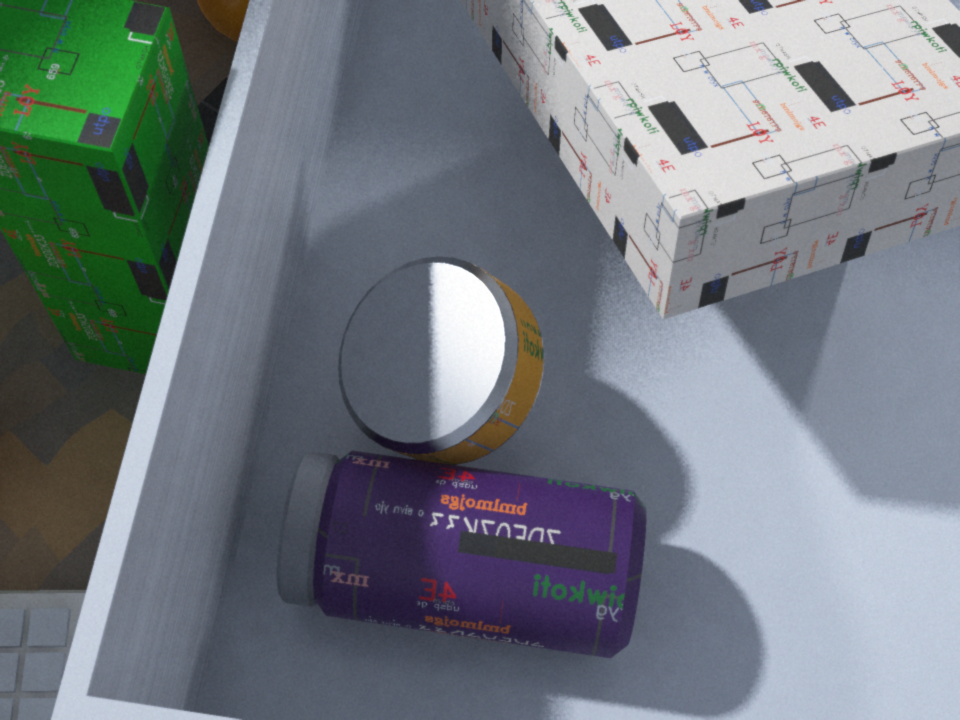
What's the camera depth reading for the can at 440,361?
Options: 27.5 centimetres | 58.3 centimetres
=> 58.3 centimetres
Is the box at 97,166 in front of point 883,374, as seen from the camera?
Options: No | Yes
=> Yes
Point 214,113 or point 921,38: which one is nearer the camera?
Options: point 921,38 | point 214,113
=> point 921,38
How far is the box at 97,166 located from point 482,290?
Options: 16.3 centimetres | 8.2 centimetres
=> 16.3 centimetres
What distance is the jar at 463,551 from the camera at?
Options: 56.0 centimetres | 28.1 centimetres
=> 56.0 centimetres
